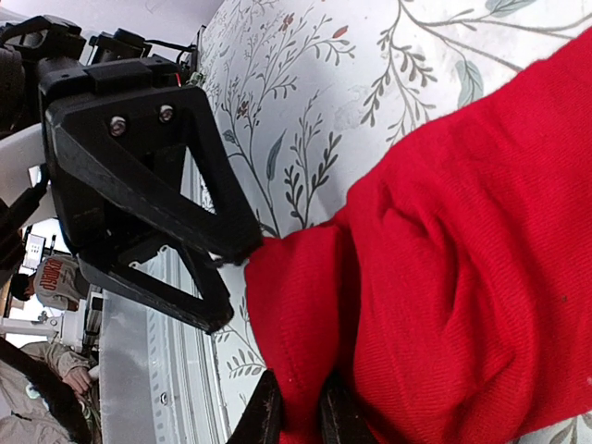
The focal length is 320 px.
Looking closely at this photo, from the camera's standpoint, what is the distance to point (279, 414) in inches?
2.66

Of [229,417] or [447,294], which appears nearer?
[447,294]

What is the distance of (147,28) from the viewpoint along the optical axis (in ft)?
1.61

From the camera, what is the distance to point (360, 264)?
3.62 inches

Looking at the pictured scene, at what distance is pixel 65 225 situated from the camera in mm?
114

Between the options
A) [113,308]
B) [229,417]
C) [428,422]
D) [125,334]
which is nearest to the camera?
[428,422]

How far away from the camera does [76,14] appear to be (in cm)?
41.3

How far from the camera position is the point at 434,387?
0.06 metres

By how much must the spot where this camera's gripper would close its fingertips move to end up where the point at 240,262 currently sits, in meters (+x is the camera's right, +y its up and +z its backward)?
(-0.019, 0.039, -0.002)

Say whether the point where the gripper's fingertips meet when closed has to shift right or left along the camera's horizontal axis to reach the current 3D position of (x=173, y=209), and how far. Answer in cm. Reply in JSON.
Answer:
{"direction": "left", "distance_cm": 3.9}

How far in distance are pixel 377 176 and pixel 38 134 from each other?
13.6cm

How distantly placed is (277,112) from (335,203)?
0.269ft

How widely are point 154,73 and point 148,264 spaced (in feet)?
0.79

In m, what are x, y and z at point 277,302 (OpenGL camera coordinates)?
(-0.007, -0.026, -0.097)

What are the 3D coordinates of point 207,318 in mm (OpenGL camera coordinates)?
(-36, -40, -119)

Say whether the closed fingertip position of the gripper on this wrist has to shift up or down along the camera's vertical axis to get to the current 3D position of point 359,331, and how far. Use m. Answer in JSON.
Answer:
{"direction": "up", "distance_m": 0.021}

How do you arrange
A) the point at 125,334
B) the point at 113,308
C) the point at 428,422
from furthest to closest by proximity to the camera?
the point at 113,308, the point at 125,334, the point at 428,422

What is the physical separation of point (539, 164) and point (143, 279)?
0.15 metres

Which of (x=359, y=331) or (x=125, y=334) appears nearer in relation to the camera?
(x=359, y=331)

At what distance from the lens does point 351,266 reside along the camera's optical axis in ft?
0.33

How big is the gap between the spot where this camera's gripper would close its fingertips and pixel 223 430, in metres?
0.08

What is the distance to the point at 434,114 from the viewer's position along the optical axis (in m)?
0.09

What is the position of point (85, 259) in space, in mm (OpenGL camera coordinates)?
(-97, -18, -121)

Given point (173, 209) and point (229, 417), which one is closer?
point (173, 209)

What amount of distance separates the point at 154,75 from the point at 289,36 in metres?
0.12

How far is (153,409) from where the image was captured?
0.22 m

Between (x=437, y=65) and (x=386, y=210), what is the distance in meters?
0.06
